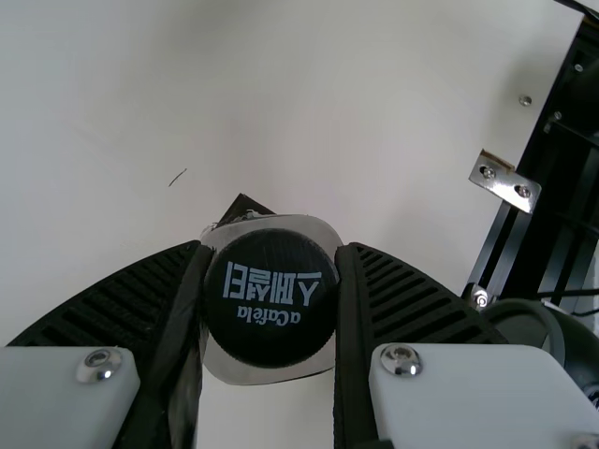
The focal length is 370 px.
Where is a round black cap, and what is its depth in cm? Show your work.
Pixel: (271, 282)
Edge pixels: (271, 229), (271, 367)
Size in pixels = 367 - 229 = 138 px
Physical size ≈ 3.8 cm
Depth = focal length · physical size / size in pixels = 370 · 3.8 / 138 = 10.2 cm
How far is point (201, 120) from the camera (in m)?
0.349
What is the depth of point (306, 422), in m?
0.295
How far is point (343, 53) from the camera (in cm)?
38.0
